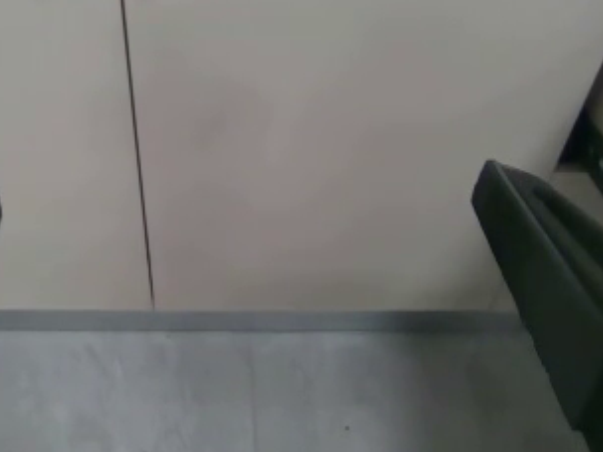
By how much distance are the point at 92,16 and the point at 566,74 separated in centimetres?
39.8

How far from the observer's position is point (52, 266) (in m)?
0.674

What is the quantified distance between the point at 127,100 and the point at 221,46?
0.094 m

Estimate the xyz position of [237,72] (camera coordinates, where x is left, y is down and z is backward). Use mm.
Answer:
(56, -129, -537)

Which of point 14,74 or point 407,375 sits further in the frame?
point 407,375

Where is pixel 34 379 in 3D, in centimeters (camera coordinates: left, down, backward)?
(33.2, 19.2, -76.5)

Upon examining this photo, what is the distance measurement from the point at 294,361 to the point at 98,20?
508 mm

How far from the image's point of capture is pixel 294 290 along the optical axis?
2.465 ft

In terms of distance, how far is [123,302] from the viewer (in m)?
0.729

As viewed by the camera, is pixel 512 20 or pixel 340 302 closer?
pixel 512 20

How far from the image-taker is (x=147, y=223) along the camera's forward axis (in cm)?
64.5

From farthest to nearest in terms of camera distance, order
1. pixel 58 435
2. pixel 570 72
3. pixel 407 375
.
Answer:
pixel 407 375 > pixel 58 435 > pixel 570 72

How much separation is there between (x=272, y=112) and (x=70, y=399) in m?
0.443

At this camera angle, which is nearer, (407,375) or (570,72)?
(570,72)

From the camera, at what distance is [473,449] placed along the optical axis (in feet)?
2.602

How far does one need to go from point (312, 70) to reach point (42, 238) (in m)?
0.328

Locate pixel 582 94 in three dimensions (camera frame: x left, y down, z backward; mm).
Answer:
(-238, -115, -603)

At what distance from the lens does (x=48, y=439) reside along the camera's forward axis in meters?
0.720

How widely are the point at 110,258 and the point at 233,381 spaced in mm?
236

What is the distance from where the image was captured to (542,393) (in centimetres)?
85.5

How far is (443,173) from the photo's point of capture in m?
0.649

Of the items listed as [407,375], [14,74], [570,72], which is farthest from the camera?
[407,375]

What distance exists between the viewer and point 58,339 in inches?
31.86
